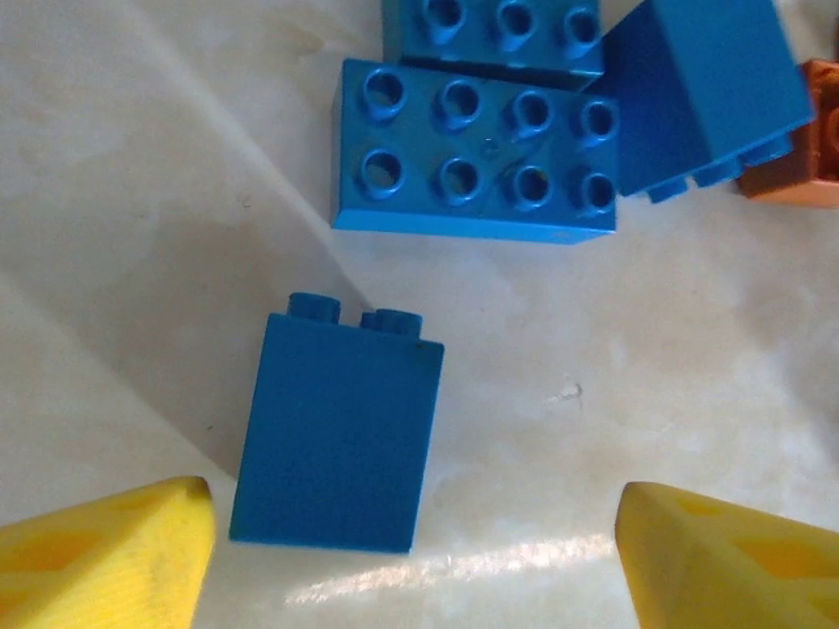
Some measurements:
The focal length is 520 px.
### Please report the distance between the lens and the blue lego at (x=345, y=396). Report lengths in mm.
89 mm.

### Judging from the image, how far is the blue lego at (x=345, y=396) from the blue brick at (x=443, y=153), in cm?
5.3 cm.

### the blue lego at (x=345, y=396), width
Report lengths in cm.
3.1 cm.

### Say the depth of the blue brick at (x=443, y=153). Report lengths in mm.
106 mm.

